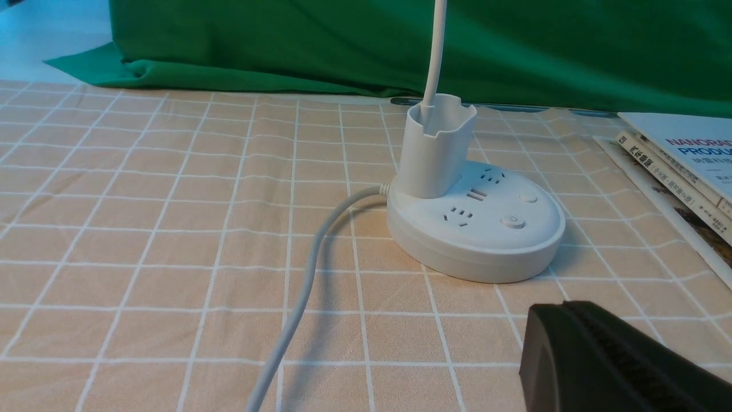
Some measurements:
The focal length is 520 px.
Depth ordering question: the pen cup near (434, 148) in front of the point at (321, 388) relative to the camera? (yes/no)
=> no
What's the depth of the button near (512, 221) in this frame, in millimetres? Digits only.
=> 364
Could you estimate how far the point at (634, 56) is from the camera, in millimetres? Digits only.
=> 623
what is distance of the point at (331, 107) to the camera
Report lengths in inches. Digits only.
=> 23
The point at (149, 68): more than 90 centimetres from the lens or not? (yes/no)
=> no
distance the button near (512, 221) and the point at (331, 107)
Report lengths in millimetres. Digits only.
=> 294
